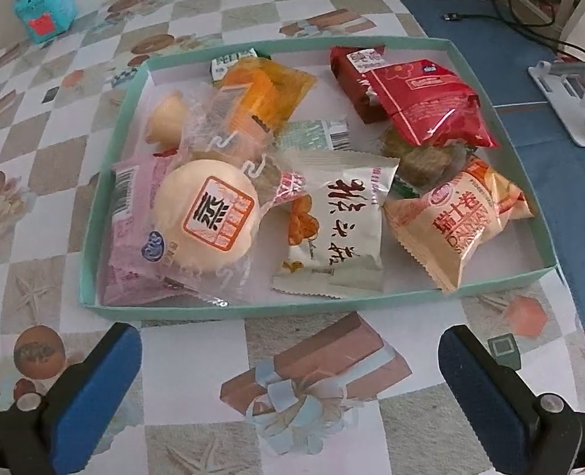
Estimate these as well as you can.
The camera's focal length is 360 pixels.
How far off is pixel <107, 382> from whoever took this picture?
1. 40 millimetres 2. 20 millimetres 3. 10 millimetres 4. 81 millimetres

4

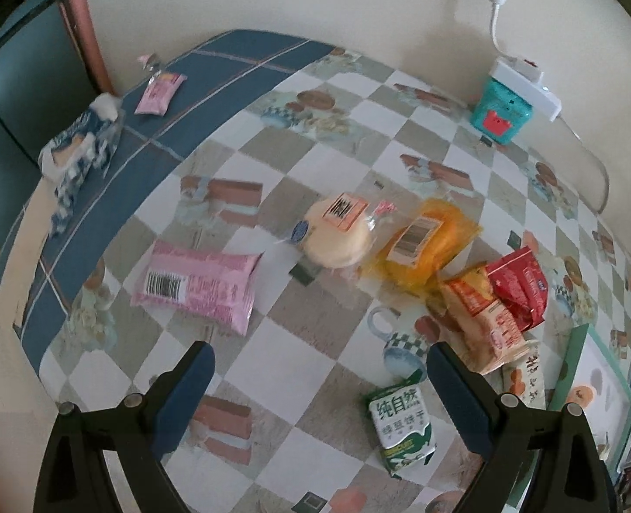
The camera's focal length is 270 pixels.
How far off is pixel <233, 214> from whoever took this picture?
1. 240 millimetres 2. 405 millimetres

1

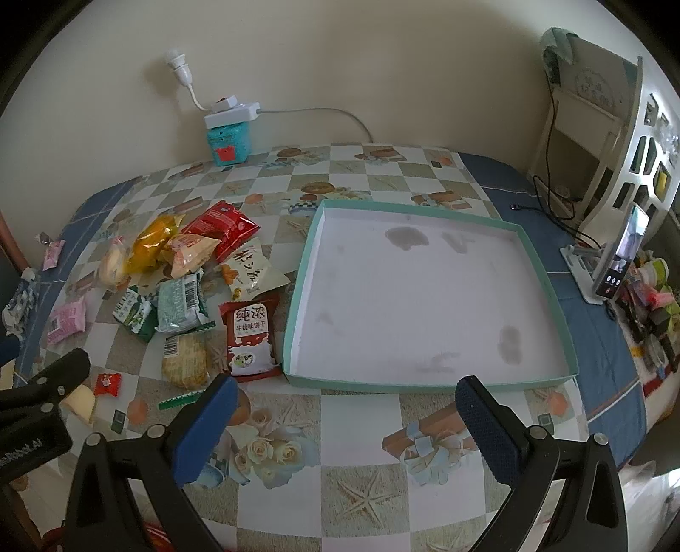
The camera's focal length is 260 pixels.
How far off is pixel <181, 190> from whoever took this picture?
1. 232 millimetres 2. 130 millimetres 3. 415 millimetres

3

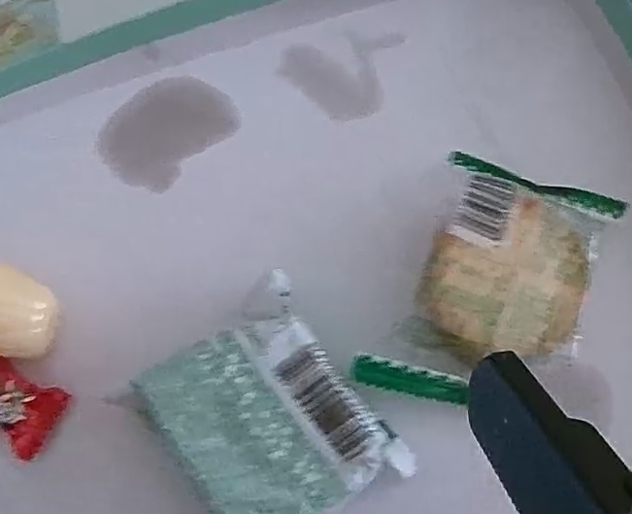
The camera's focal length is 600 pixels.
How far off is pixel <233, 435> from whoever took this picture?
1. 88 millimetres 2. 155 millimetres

2

